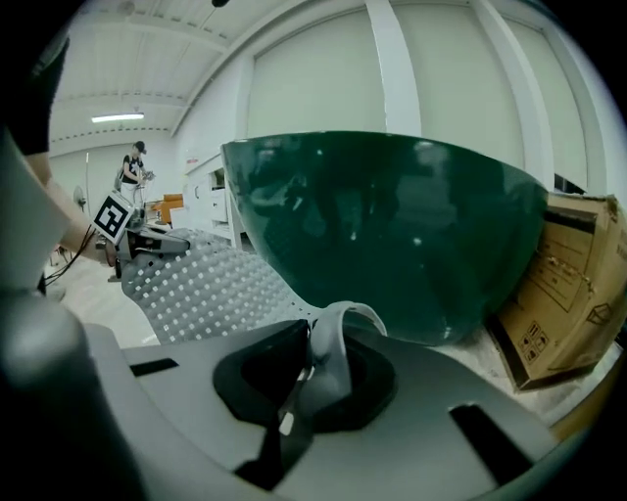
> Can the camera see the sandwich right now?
No
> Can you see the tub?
Yes
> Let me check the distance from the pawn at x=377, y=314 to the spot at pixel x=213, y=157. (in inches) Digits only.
Not in view
